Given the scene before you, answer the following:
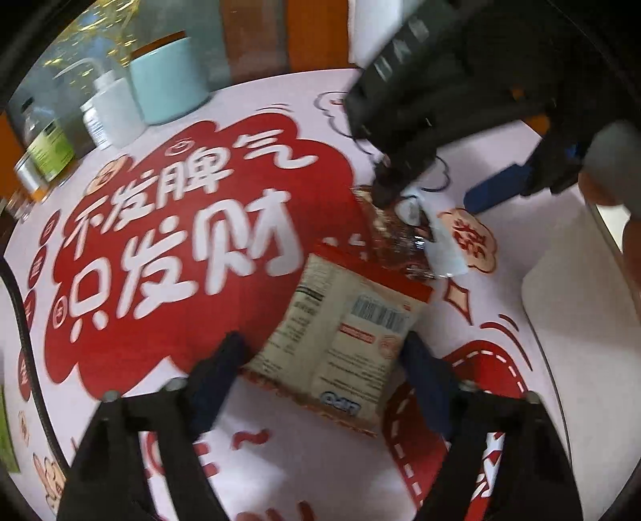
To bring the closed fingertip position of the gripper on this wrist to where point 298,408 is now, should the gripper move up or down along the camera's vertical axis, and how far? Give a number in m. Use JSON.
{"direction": "down", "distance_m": 0.031}

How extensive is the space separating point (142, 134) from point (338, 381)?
1.340 ft

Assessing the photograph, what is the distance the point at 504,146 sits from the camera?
9.21 inches

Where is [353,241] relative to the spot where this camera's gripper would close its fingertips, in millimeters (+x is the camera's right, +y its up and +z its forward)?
(22, 54, 22)

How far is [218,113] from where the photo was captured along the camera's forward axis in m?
0.257

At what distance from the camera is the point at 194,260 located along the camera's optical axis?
147mm

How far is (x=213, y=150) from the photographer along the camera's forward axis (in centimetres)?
20.9

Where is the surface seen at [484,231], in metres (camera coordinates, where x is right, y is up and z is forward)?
(0.128, 0.031, 0.158)

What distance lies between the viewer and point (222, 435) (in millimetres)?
98

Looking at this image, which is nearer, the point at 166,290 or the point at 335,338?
the point at 335,338

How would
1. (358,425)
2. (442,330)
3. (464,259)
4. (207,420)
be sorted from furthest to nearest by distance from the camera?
(464,259) → (442,330) → (358,425) → (207,420)

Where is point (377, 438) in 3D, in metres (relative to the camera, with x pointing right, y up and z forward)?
(0.028, -0.081, 0.098)

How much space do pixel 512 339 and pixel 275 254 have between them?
6.42 inches

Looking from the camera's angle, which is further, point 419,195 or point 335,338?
point 419,195

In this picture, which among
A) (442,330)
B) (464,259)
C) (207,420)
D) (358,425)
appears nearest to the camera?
(207,420)

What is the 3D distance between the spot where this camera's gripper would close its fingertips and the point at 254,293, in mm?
43

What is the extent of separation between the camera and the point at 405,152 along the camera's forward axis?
8.0cm

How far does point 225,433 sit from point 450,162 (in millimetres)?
276

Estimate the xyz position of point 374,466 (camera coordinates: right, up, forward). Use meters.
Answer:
(0.027, -0.095, 0.090)

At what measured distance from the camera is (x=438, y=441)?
0.094 m

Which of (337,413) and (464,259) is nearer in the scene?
(337,413)

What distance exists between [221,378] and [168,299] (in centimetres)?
7.5

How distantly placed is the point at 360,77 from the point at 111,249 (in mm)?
215

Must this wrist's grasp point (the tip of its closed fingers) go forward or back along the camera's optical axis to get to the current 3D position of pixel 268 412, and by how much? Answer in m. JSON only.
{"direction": "back", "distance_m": 0.025}

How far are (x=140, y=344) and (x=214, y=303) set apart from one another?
0.059m

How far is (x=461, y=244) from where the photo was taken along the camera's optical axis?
152 millimetres

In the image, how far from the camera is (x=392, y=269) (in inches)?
5.45
